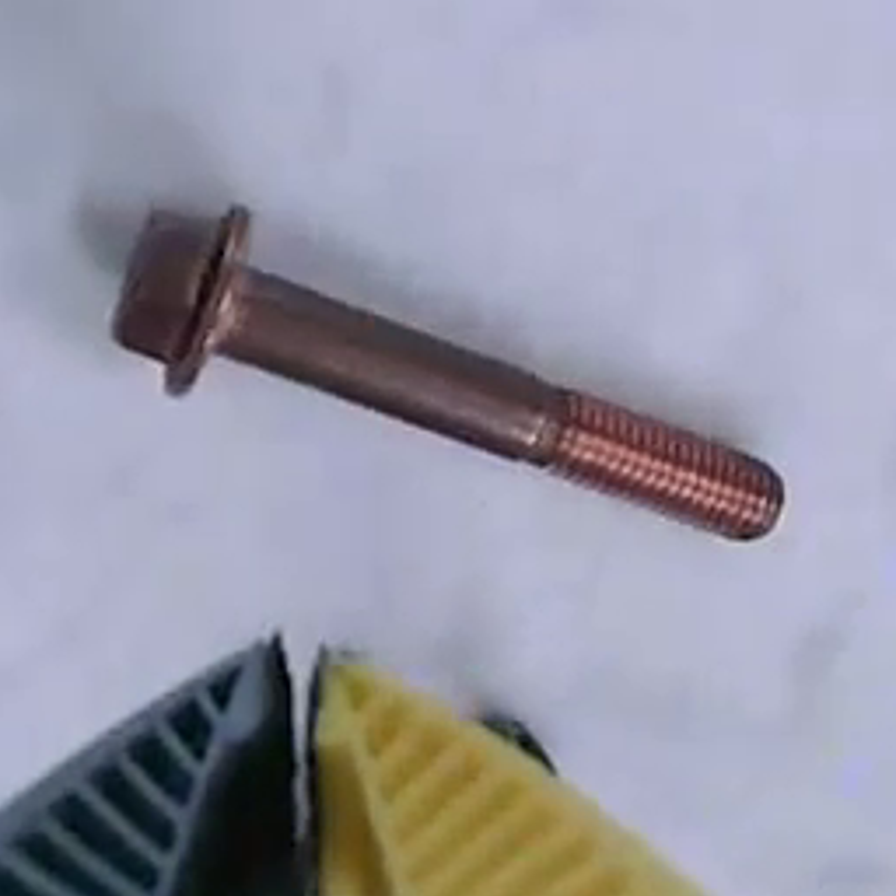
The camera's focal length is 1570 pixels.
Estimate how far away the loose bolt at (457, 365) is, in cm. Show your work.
Real size ≈ 6.5 cm
Edges: (125, 279), (680, 424)
Size in pixels = √((680 - 125)² + (424 - 279)²) = 574 px
Distance = focal length × real size / size in pixels = 1570 × 6.5 / 574 = 17.8 cm
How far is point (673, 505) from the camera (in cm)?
17.6
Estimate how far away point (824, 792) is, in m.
0.195
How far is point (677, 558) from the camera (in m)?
0.185
